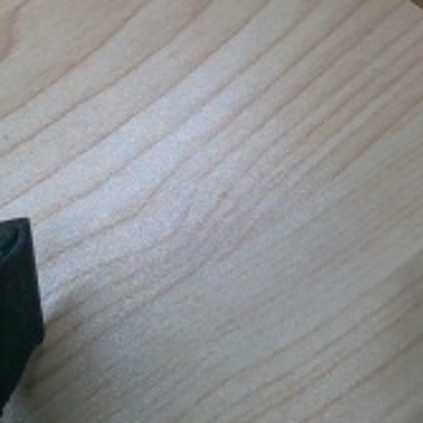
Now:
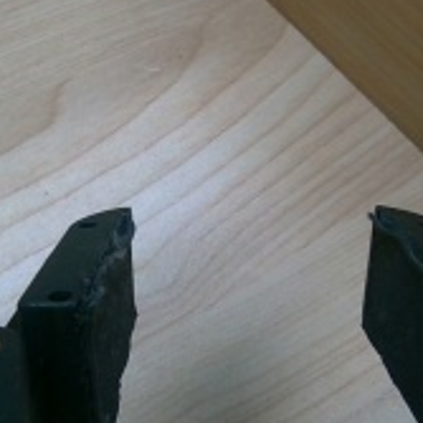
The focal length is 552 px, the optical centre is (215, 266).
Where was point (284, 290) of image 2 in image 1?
[321, 227]
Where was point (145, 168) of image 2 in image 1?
[128, 95]
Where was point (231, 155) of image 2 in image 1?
[235, 71]
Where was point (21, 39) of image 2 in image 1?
out of view
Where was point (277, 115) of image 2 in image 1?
[287, 19]
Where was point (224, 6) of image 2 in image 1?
out of view
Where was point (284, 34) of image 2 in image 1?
out of view
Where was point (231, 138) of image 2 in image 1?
[233, 50]
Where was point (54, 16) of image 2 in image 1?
out of view
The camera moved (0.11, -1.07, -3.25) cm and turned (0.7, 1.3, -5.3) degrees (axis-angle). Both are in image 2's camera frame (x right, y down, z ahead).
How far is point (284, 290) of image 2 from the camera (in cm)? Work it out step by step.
Same point in image 1: (321, 227)
Lens distortion: small
Without the rotation = (321, 227) rotated by (-0.7, -1.3, 5.3) degrees = (311, 243)
Shift in y = 243 - 290 = -47 px
Pixels from centre = 243 - 266 = -23 px
Depth = (focal length × move down - pixels from centre × move ahead) / shift = (552 × (-1.07) - (-23) × (-3.25)) / (-47) = (-590.64 - 74.75) / (-47) = -665.39 / (-47) = 14.2 cm
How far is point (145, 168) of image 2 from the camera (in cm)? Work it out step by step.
Same point in image 1: (128, 95)
Lens distortion: small
Without the rotation = (128, 95) rotated by (-0.7, -1.3, 5.3) degrees = (131, 94)
Shift in y = 94 - 168 = -74 px
Pixels from centre = 94 - 266 = -172 px
Depth = (focal length × move down - pixels from centre × move ahead) / shift = (552 × (-1.07) - (-172) × (-3.25)) / (-74) = (-590.64 - 559) / (-74) = -1149.64 / (-74) = 15.5 cm
